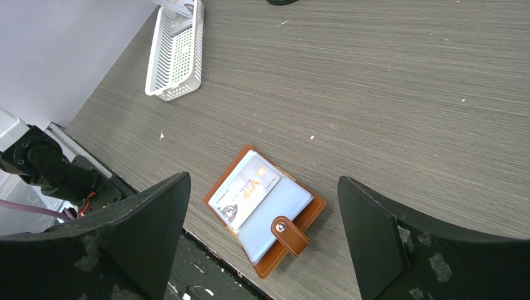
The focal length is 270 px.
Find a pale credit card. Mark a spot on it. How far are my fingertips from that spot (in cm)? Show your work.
Where the fingertips would meet: pixel (261, 181), depth ≈ 14.9 cm
Pale credit card: pixel (245, 192), depth ≈ 35.0 cm
Ahead = object depth - fingertip depth = 35.0 - 14.9 = 20.1 cm
Right of the fingertips ≈ -2.4 cm
Down from the fingertips ≈ 3.6 cm
Straight-line distance = √(ahead² + right² + down²) = √(20.1² + (-2.4)² + 3.6²) = 20.6 cm
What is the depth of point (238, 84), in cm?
45.4
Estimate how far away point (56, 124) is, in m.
0.675
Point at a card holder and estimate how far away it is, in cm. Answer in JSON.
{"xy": [287, 230], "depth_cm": 26.3}
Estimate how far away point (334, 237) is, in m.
0.293
